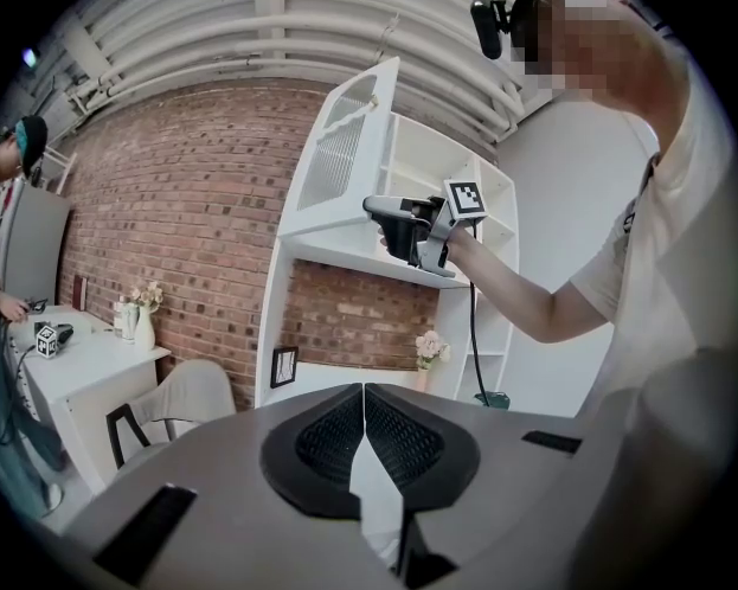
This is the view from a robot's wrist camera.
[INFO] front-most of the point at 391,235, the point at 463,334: The point at 391,235.
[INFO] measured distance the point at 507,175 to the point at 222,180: 1.947 m.
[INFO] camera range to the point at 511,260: 0.739 m.
